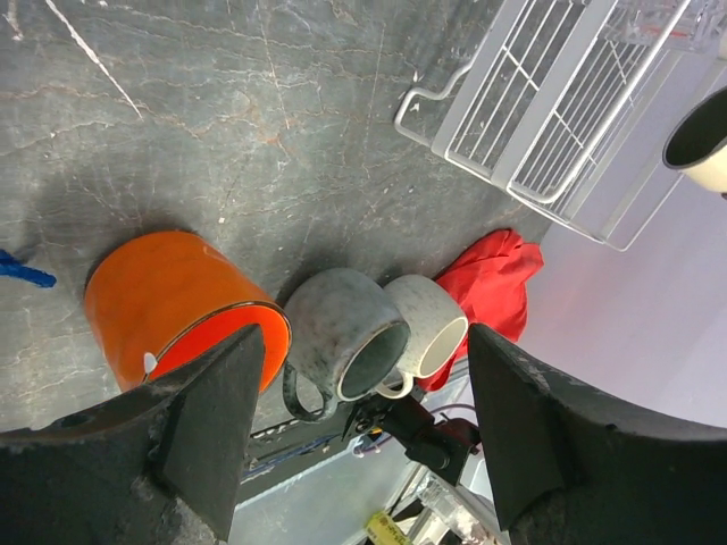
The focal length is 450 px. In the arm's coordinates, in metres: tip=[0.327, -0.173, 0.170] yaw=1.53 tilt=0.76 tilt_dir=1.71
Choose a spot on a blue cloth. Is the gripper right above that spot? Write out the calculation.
Blue cloth: pixel (11, 267)
Where the gripper would land: (158, 159)
Gap right in the picture ≈ -0.081 m
Gap up in the picture ≈ -0.023 m
Picture right, in the arm's axes = (cos(yaw), sin(yaw)) = (cos(1.53), sin(1.53)) = (0.041, 0.999)
Picture up, in the arm's axes = (-sin(yaw), cos(yaw)) = (-0.999, 0.041)
Move = gap right × picture right + gap up × picture up = -0.081 × (0.041, 0.999) + (-0.023) × (-0.999, 0.041) = (0.020, -0.082) m
Goal = tip + move = (0.327, -0.173) + (0.020, -0.082) = (0.347, -0.255) m
Length of the move = √(0.020² + (-0.082)²) = 0.084 m
Lined up (within 0.02 m)? 0.084 ≥ 0.02, so no
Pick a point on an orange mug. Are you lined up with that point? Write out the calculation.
Orange mug: pixel (165, 298)
Where the gripper would land: (158, 159)
Gap right in the picture ≈ -0.035 m
Gap up in the picture ≈ -0.037 m
Picture right, in the arm's axes = (cos(yaw), sin(yaw)) = (cos(1.53), sin(1.53)) = (0.041, 0.999)
Picture up, in the arm's axes = (-sin(yaw), cos(yaw)) = (-0.999, 0.041)
Move = gap right × picture right + gap up × picture up = -0.035 × (0.041, 0.999) + (-0.037) × (-0.999, 0.041) = (0.036, -0.036) m
Goal = tip + move = (0.327, -0.173) + (0.036, -0.036) = (0.363, -0.209) m
Length of the move = √(0.036² + (-0.036)²) = 0.051 m
Lined up (within 0.02 m)? 0.051 ≥ 0.02, so no
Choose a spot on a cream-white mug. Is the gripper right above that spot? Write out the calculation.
Cream-white mug: pixel (435, 318)
Where the gripper would land: (158, 159)
Gap right in the picture ≈ 0.173 m
Gap up in the picture ≈ -0.207 m
Picture right, in the arm's axes = (cos(yaw), sin(yaw)) = (cos(1.53), sin(1.53)) = (0.041, 0.999)
Picture up, in the arm's axes = (-sin(yaw), cos(yaw)) = (-0.999, 0.041)
Move = gap right × picture right + gap up × picture up = 0.173 × (0.041, 0.999) + (-0.207) × (-0.999, 0.041) = (0.214, 0.164) m
Goal = tip + move = (0.327, -0.173) + (0.214, 0.164) = (0.541, -0.009) m
Length of the move = √(0.214² + 0.164²) = 0.270 m
Lined up (within 0.02 m)? 0.270 ≥ 0.02, so no
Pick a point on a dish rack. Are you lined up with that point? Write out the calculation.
Dish rack: pixel (553, 93)
Where the gripper would land: (158, 159)
Gap right in the picture ≈ 0.208 m
Gap up in the picture ≈ 0.009 m
Picture right, in the arm's axes = (cos(yaw), sin(yaw)) = (cos(1.53), sin(1.53)) = (0.041, 0.999)
Picture up, in the arm's axes = (-sin(yaw), cos(yaw)) = (-0.999, 0.041)
Move = gap right × picture right + gap up × picture up = 0.208 × (0.041, 0.999) + 0.009 × (-0.999, 0.041) = (0.000, 0.208) m
Goal = tip + move = (0.327, -0.173) + (0.000, 0.208) = (0.327, 0.035) m
Length of the move = √(0.000² + 0.208²) = 0.208 m
Lined up (within 0.02 m)? 0.208 ≥ 0.02, so no
